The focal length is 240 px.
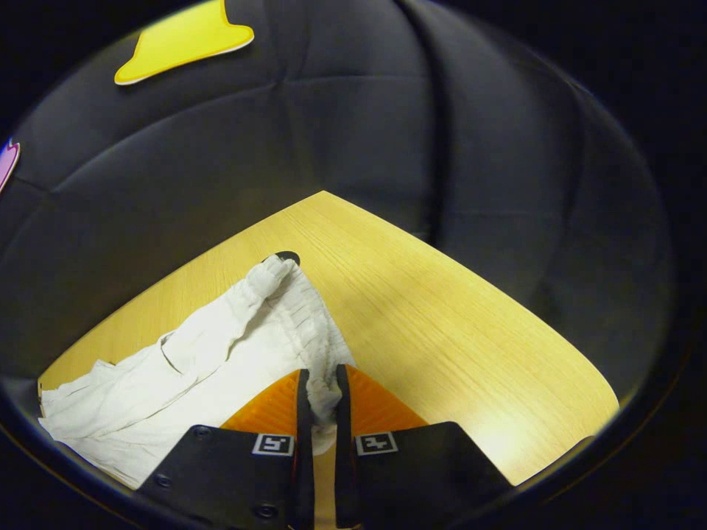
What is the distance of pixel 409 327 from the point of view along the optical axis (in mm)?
187

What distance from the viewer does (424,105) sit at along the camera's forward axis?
0.958ft

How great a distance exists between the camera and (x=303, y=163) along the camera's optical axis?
0.915 feet

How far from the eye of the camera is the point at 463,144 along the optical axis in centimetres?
30.8

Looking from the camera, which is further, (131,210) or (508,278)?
(508,278)

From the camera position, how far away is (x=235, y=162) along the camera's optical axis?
0.724 feet

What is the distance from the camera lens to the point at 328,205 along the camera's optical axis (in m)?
0.326

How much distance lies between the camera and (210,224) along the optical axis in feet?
0.873

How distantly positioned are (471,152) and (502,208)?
119 mm

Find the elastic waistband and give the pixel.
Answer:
(325, 390)

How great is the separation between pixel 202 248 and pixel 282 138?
0.670ft

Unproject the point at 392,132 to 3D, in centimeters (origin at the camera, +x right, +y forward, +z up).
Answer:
(6.9, 31.0, 23.1)

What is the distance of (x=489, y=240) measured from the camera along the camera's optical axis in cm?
39.0

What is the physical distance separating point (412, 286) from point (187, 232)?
0.282 metres

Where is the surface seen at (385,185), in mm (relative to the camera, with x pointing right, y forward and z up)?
(59, 387, 155)

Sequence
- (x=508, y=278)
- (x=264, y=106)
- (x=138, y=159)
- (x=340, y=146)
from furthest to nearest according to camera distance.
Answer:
(x=508, y=278) > (x=340, y=146) > (x=264, y=106) > (x=138, y=159)

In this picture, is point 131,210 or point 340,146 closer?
point 131,210

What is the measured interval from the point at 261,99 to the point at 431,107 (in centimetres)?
27.4
